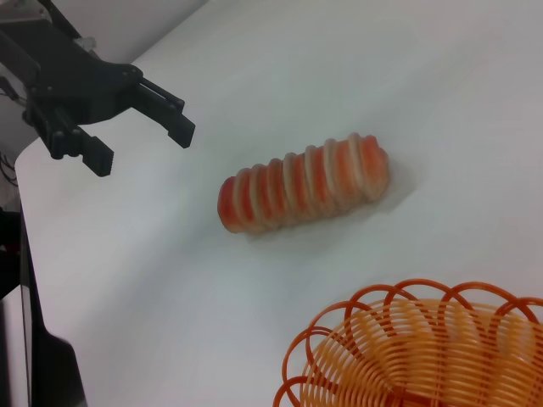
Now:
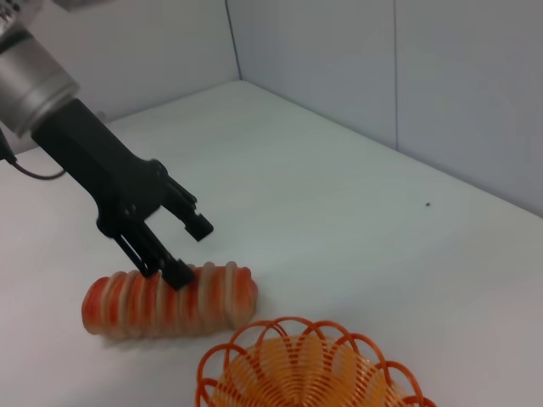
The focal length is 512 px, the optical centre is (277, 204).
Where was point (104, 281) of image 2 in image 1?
[232, 182]
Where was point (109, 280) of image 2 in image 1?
[236, 179]
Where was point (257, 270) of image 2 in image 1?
[381, 137]
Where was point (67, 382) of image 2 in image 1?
[224, 280]
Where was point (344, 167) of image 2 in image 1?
out of view
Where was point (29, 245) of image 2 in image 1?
[154, 161]
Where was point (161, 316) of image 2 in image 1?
[294, 205]
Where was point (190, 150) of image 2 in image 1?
[278, 23]
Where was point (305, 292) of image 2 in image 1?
[440, 149]
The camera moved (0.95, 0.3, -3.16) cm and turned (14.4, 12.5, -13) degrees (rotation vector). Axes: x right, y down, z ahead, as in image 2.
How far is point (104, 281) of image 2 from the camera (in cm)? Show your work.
Match in image 1: (232, 182)
Lens distortion: small
Corrected for the turn = (232, 182) rotated by (-14.4, -12.5, 13) degrees = (105, 290)
Shift in y = 290 − 281 = 9 px, too small to triangulate
Depth ≈ 48.0 cm
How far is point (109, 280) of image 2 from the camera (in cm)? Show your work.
Match in image 1: (236, 179)
Lens distortion: small
Corrected for the turn = (236, 179) rotated by (-14.4, -12.5, 13) degrees = (110, 288)
Shift in y = 288 − 280 = 8 px, too small to triangulate
Depth ≈ 47.8 cm
